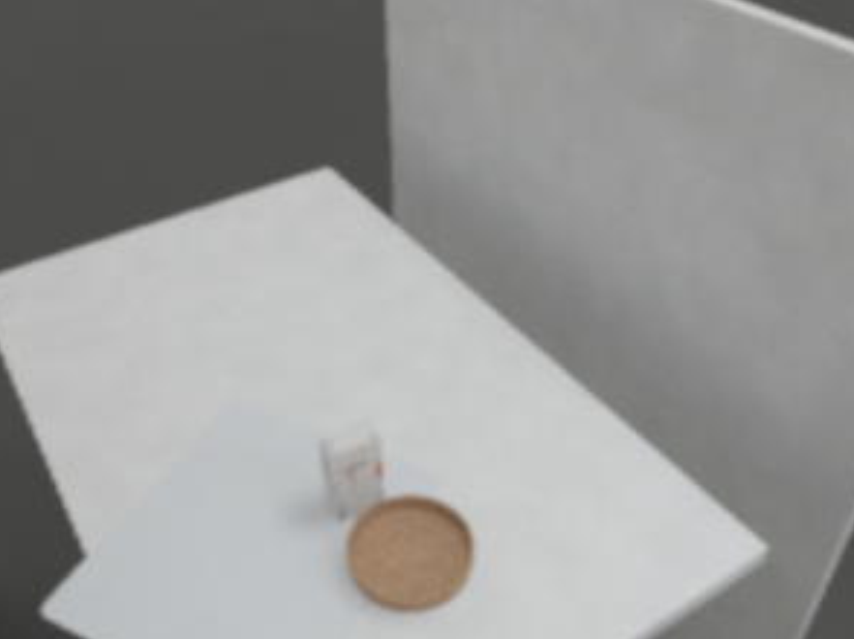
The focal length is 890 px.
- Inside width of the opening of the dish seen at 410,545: 13.6 cm
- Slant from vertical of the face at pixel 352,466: 1 degree
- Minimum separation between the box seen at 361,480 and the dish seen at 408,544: 1.1 cm
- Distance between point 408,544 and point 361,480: 9.0 cm
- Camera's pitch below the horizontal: 39 degrees
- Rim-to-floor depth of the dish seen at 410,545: 2.0 cm
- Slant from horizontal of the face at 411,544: 0 degrees
